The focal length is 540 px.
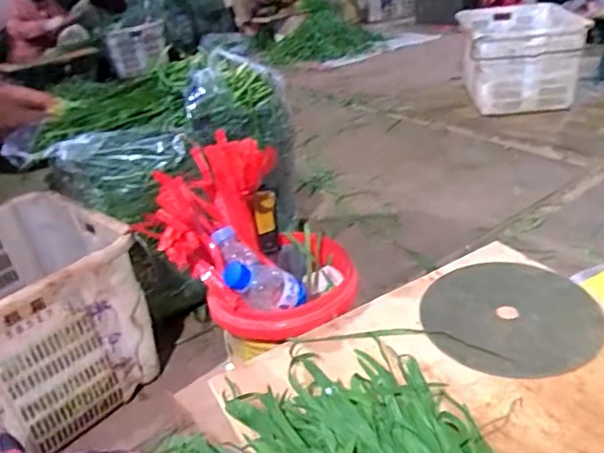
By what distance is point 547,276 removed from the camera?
27.12 inches

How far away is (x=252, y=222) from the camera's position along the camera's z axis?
778mm

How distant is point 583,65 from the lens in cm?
222.2

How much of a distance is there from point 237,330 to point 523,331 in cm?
34.8

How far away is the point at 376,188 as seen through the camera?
5.784 ft

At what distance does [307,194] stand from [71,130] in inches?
31.49

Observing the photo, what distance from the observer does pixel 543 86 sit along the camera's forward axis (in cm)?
195.5

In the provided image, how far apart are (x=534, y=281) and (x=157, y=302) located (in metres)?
0.831

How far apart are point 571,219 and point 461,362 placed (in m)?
1.023

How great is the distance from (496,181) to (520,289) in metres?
1.036

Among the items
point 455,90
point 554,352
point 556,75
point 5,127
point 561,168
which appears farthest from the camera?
point 455,90

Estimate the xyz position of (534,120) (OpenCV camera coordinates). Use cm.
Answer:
(86.4, -39.3, 197.2)

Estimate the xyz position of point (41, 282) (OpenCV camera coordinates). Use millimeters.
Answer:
(-421, 91, 894)

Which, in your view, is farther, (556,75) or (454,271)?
(556,75)

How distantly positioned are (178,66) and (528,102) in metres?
1.365

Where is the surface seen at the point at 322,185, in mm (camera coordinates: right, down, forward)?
(70, -137, 1799)

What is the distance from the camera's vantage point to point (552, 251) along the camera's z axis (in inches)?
51.69

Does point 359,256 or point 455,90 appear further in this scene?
point 455,90

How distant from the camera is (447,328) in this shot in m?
0.635

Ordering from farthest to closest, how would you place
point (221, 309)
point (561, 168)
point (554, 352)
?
point (561, 168)
point (221, 309)
point (554, 352)

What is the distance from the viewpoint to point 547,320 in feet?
2.054

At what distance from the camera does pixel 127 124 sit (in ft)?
3.699
